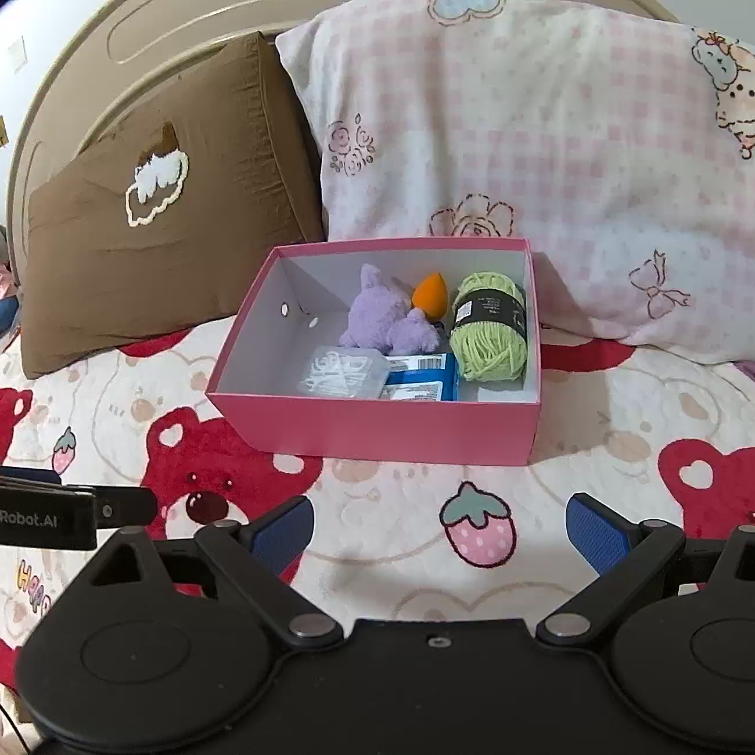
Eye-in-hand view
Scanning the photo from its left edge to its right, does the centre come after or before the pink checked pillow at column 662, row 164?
Before
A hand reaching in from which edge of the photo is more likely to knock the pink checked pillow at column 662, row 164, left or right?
Right
